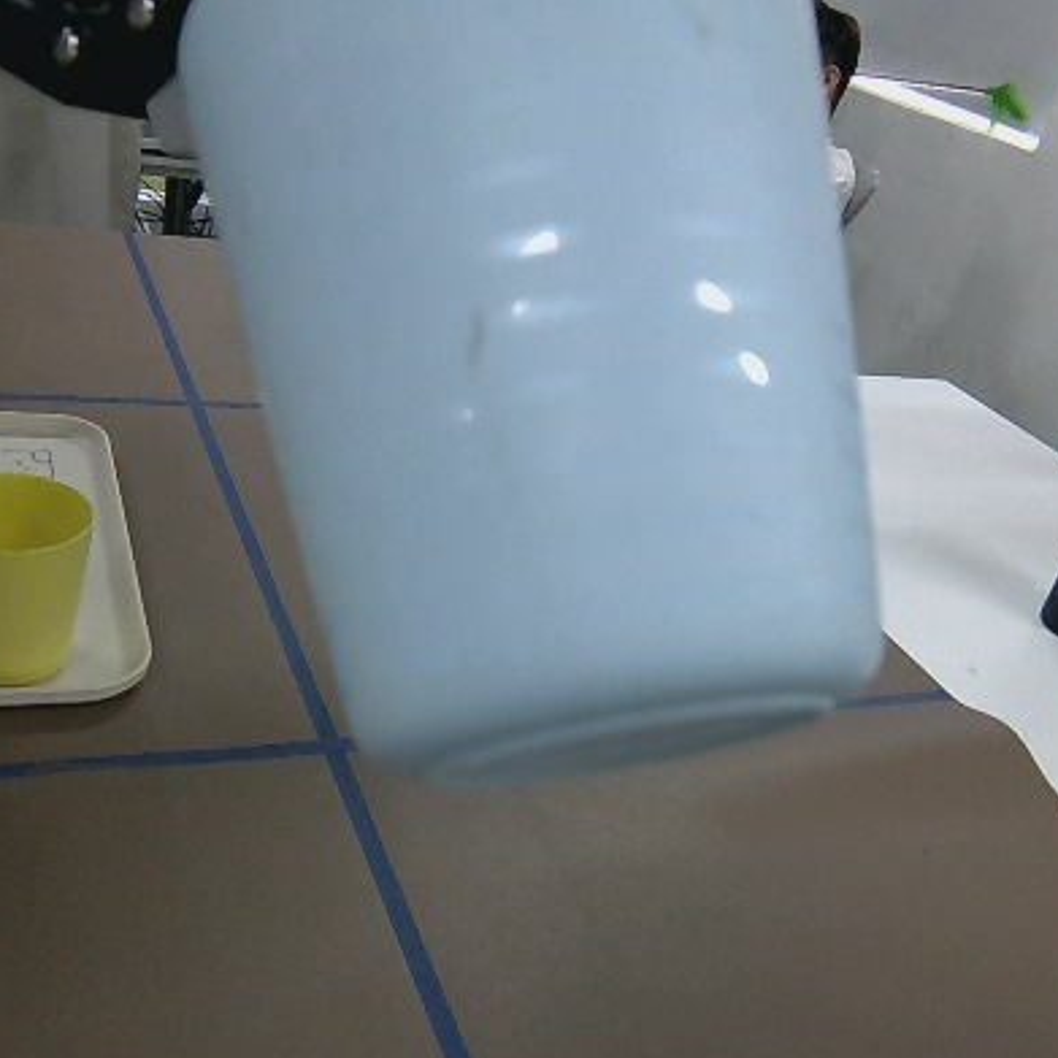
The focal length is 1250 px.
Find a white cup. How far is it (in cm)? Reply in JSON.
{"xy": [529, 223], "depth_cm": 14.2}
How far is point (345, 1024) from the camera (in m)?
0.48
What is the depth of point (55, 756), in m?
0.57
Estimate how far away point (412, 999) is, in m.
0.49
